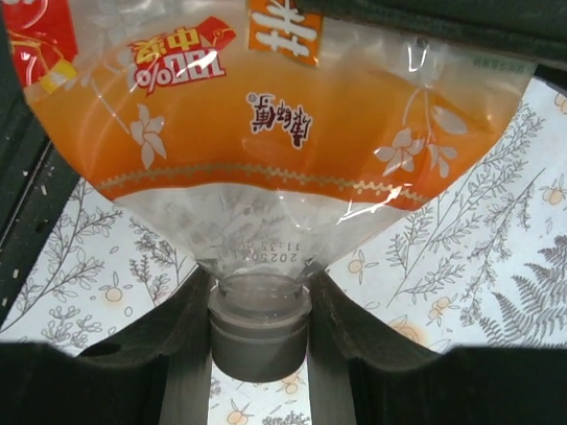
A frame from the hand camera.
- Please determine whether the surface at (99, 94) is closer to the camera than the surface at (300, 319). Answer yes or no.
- yes
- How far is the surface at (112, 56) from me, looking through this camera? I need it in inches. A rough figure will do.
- 3 inches
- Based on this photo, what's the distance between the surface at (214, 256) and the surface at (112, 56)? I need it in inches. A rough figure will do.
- 2 inches
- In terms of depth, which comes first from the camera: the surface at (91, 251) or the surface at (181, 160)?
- the surface at (181, 160)
